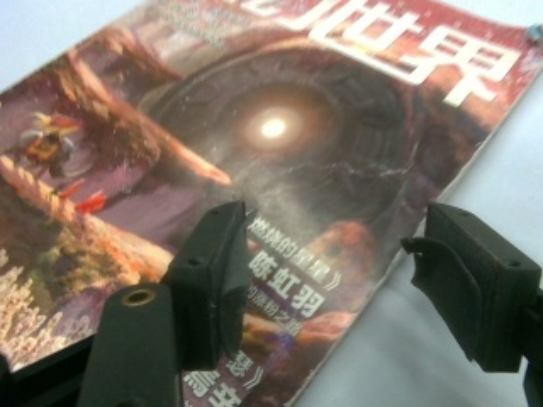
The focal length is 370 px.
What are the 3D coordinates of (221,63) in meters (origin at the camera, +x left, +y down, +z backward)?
(0.022, -0.062, -0.164)

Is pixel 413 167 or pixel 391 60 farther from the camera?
pixel 391 60

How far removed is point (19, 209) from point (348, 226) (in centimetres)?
11.8

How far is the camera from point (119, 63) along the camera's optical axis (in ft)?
0.58

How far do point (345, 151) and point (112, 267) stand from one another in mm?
87

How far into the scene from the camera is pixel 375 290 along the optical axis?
104mm

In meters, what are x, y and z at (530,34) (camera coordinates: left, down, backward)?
(-0.105, -0.069, -0.141)

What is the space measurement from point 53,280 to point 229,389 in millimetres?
68

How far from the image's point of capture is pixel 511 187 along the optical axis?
0.394 feet

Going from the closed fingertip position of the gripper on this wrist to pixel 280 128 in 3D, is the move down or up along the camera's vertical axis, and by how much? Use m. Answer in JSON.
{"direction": "up", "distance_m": 0.035}

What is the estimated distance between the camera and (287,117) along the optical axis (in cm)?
14.3

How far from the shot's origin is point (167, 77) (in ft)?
0.54

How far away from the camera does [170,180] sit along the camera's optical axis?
13.6 centimetres

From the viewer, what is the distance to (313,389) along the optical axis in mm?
101

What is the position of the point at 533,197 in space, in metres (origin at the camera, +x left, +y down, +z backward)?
(-0.088, -0.002, -0.117)

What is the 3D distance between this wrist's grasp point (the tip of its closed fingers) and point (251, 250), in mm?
26

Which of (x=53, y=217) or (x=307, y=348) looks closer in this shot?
(x=307, y=348)

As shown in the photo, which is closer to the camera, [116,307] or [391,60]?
[116,307]

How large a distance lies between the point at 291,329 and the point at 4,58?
21.2 centimetres

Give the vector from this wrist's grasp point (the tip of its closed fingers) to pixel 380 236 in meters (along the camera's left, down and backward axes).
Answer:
(-0.016, 0.004, 0.000)

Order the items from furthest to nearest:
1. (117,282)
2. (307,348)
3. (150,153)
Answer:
(150,153)
(117,282)
(307,348)

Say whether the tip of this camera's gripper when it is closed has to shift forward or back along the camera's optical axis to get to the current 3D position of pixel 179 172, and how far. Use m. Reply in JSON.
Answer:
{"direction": "forward", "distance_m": 0.027}

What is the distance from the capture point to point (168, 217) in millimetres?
128

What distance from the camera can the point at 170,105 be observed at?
0.16m

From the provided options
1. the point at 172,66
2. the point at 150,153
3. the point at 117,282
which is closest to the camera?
the point at 117,282

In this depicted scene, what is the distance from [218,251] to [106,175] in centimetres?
8.8

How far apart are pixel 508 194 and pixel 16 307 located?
0.537 ft
